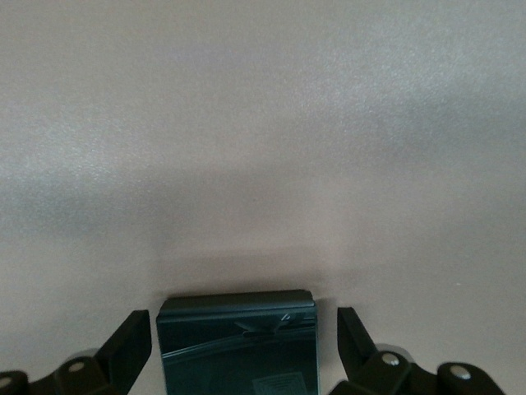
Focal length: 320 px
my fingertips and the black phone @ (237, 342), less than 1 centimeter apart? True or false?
false
